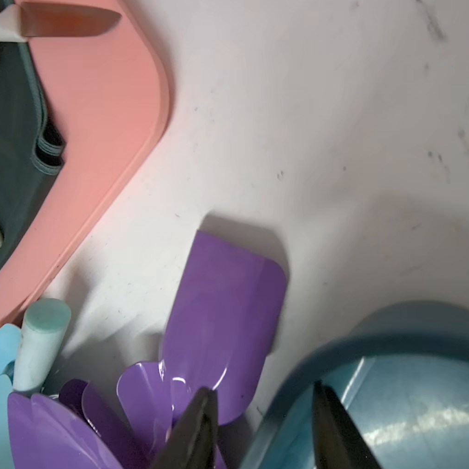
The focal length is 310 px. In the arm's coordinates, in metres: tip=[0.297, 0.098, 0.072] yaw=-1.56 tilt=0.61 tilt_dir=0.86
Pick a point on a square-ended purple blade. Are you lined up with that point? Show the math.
Square-ended purple blade: at (229, 296)
Where the gripper would land, going straight down: (321, 331)
Error right in the image ~ -0.041 m
Error up in the image ~ 0.014 m
Image right, in the arm's axes = (cos(yaw), sin(yaw)) = (cos(-1.56), sin(-1.56)) = (0.011, -1.000)
Image up, in the arm's axes = (-sin(yaw), cos(yaw)) = (1.000, 0.011)
Move = error right * image right + error up * image up = -0.041 * (0.011, -1.000) + 0.014 * (1.000, 0.011) = (0.014, 0.041) m
Goal = tip + move = (0.297, 0.098) + (0.014, 0.041) = (0.311, 0.139) m
Distance to move = sqrt(0.014**2 + 0.041**2) = 0.043 m
Lined up (within 0.02 m)? 0.043 >= 0.02, so no
